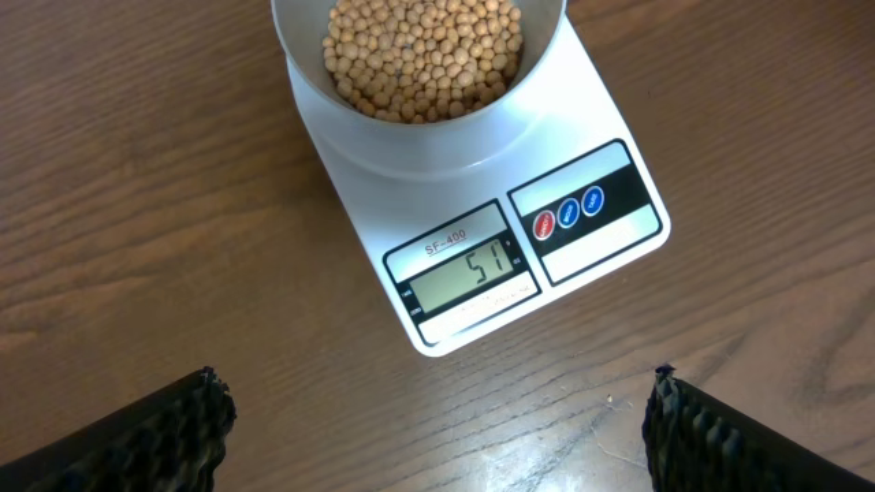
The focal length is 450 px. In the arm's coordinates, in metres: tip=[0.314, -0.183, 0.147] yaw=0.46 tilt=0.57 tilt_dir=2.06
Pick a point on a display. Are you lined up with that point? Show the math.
Display: pixel (481, 265)
Spot straight below the gripper: (444, 341)
Offset right in the picture ≈ 0.019 m
Offset up in the picture ≈ 0.039 m
Picture right, in the arm's axes = (cos(yaw), sin(yaw)) = (cos(0.46), sin(0.46)) = (0.896, 0.444)
Picture up, in the arm's axes = (-sin(yaw), cos(yaw)) = (-0.444, 0.896)
Move = offset right · picture right + offset up · picture up = 0.019 · (0.896, 0.444) + 0.039 · (-0.444, 0.896) = (0.000, 0.043) m
New position = tip + move = (0.314, -0.183) + (0.000, 0.043) = (0.314, -0.140) m
Distance to move = √(0.000² + 0.043²) = 0.043 m
Lined up (within 0.02 m)? 0.043 ≥ 0.02, so no
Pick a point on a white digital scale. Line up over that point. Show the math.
White digital scale: pixel (494, 234)
Spot straight below the gripper: (444, 341)
Offset right in the picture ≈ 0.025 m
Offset up in the picture ≈ 0.055 m
Picture right, in the arm's axes = (cos(yaw), sin(yaw)) = (cos(0.46), sin(0.46)) = (0.896, 0.444)
Picture up, in the arm's axes = (-sin(yaw), cos(yaw)) = (-0.444, 0.896)
Move = offset right · picture right + offset up · picture up = 0.025 · (0.896, 0.444) + 0.055 · (-0.444, 0.896) = (-0.002, 0.060) m
New position = tip + move = (0.314, -0.183) + (-0.002, 0.060) = (0.312, -0.123) m
Distance to move = √((-0.002)² + 0.060²) = 0.060 m
Lined up to begin with (within 0.02 m)? 0.060 ≥ 0.02, so no
